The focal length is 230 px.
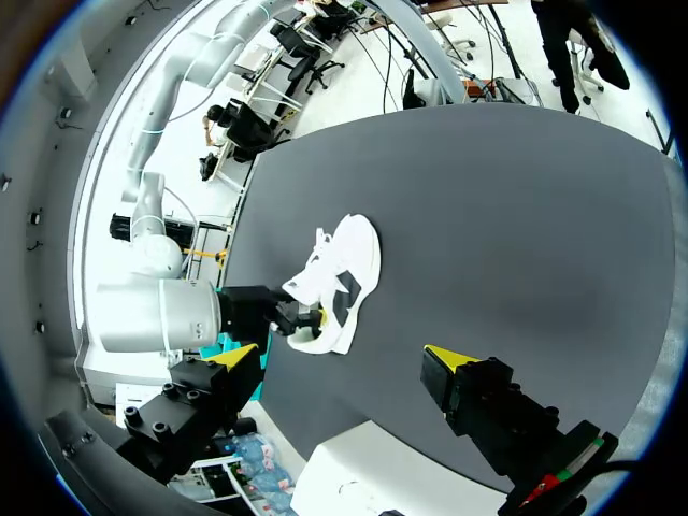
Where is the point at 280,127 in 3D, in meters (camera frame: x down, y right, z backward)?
(-2.108, -0.959, -2.971)

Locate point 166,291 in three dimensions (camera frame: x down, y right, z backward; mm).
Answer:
(34, -214, -214)

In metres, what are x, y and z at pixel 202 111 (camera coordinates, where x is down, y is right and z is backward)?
(-2.138, -1.956, -2.197)

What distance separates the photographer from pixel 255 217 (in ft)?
2.954

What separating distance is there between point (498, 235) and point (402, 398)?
318 mm

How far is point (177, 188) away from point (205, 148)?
0.670 meters

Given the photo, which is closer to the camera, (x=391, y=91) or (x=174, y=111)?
(x=391, y=91)

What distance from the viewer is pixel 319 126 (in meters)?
2.170

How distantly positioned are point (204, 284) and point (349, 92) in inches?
98.83

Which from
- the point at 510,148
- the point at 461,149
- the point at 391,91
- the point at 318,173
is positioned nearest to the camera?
the point at 510,148

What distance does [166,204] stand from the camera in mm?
2288

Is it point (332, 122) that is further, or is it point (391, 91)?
point (332, 122)

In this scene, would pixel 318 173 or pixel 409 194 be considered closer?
pixel 409 194

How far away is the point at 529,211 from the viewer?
0.823 feet

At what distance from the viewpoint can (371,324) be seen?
1.393ft

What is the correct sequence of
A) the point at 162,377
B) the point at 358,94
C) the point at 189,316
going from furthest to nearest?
the point at 162,377, the point at 358,94, the point at 189,316

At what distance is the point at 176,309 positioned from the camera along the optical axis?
0.704 ft

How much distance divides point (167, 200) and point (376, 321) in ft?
10.447

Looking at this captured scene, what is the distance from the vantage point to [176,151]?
216.5cm

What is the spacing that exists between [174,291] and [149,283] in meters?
0.038

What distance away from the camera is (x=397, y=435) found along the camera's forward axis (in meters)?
0.330

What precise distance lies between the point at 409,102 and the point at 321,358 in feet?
3.518

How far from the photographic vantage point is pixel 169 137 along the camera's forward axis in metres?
2.016
